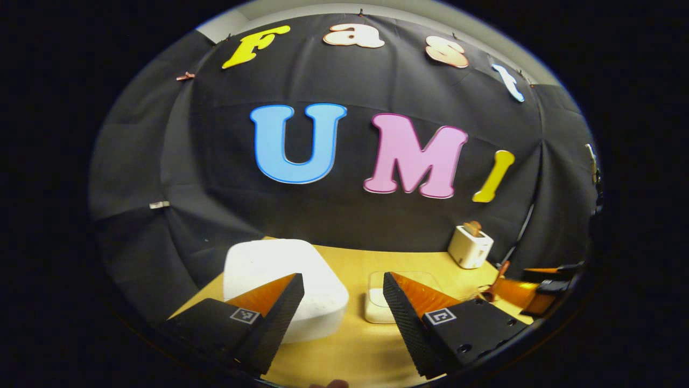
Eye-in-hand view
The camera sees the point at (x=387, y=135) at a depth of 507 mm.
From where the picture was taken, the point at (x=441, y=237) is about 688 mm away.
The camera depth at the point at (x=450, y=171) is 548 mm.
From the point at (x=273, y=226) to the point at (x=441, y=237) it is 753 mm.
The segment joining the point at (x=328, y=247) and the point at (x=341, y=154) has a length of 477 mm.
From the lens, the point at (x=419, y=269) is about 620 mm away.
Taking depth into account, the point at (x=387, y=135) and the point at (x=450, y=171) are 282 mm apart.
